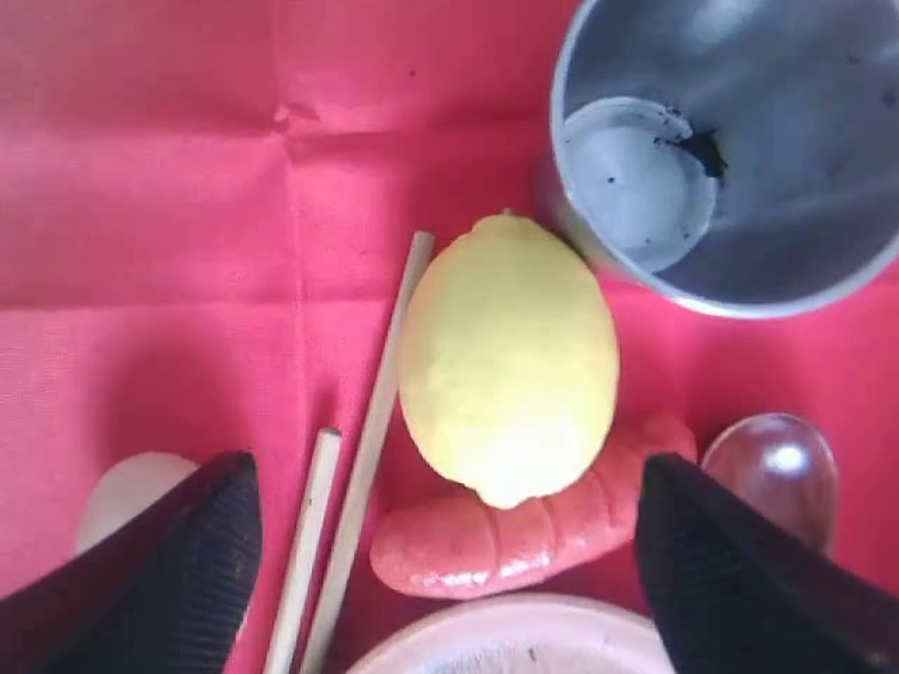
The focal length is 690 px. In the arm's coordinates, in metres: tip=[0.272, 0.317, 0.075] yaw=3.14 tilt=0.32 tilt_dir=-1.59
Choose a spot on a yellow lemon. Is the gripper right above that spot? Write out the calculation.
Yellow lemon: at (509, 358)
Where the gripper would land: (449, 446)
Gap right in the image ≈ 0.014 m
Gap up in the image ≈ 0.021 m
Image right, in the arm's axes = (cos(yaw), sin(yaw)) = (cos(3.14), sin(3.14)) = (-1.000, 0.002)
Image up, in the arm's axes = (-sin(yaw), cos(yaw)) = (-0.002, -1.000)
Move = gap right × image right + gap up × image up = 0.014 × (-1.000, 0.002) + 0.021 × (-0.002, -1.000) = (-0.014, -0.021) m
New position = tip + move = (0.272, 0.317) + (-0.014, -0.021) = (0.258, 0.296) m
Length of the move = √((-0.014)² + (-0.021)²) = 0.025 m
Lined up (within 0.02 m)? 0.025 ≥ 0.02, so no
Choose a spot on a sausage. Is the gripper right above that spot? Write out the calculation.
Sausage: at (520, 539)
Where the gripper would land: (449, 446)
Gap right in the image ≈ 0.020 m
Gap up in the image ≈ -0.028 m
Image right, in the arm's axes = (cos(yaw), sin(yaw)) = (cos(3.14), sin(3.14)) = (-1.000, 0.002)
Image up, in the arm's axes = (-sin(yaw), cos(yaw)) = (-0.002, -1.000)
Move = gap right × image right + gap up × image up = 0.020 × (-1.000, 0.002) + (-0.028) × (-0.002, -1.000) = (-0.020, 0.028) m
New position = tip + move = (0.272, 0.317) + (-0.020, 0.028) = (0.252, 0.345) m
Length of the move = √((-0.020)² + 0.028²) = 0.034 m
Lined up (within 0.02 m)? 0.034 ≥ 0.02, so no
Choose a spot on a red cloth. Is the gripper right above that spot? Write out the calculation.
Red cloth: at (170, 184)
Where the gripper would land: (449, 446)
Gap right in the image ≈ -0.080 m
Gap up in the image ≈ 0.065 m
Image right, in the arm's axes = (cos(yaw), sin(yaw)) = (cos(3.14), sin(3.14)) = (-1.000, 0.002)
Image up, in the arm's axes = (-sin(yaw), cos(yaw)) = (-0.002, -1.000)
Move = gap right × image right + gap up × image up = -0.080 × (-1.000, 0.002) + 0.065 × (-0.002, -1.000) = (0.080, -0.065) m
New position = tip + move = (0.272, 0.317) + (0.080, -0.065) = (0.352, 0.252) m
Length of the move = √(0.080² + (-0.065)²) = 0.103 m
Lined up (within 0.02 m)? 0.103 ≥ 0.02, so no
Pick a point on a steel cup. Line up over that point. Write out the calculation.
Steel cup: at (731, 156)
Where the gripper would land: (449, 446)
Gap right in the image ≈ 0.081 m
Gap up in the image ≈ 0.076 m
Image right, in the arm's axes = (cos(yaw), sin(yaw)) = (cos(3.14), sin(3.14)) = (-1.000, 0.002)
Image up, in the arm's axes = (-sin(yaw), cos(yaw)) = (-0.002, -1.000)
Move = gap right × image right + gap up × image up = 0.081 × (-1.000, 0.002) + 0.076 × (-0.002, -1.000) = (-0.081, -0.076) m
New position = tip + move = (0.272, 0.317) + (-0.081, -0.076) = (0.191, 0.241) m
Length of the move = √((-0.081)² + (-0.076)²) = 0.111 m
Lined up before the move (within 0.02 m)? 0.111 ≥ 0.02, so no
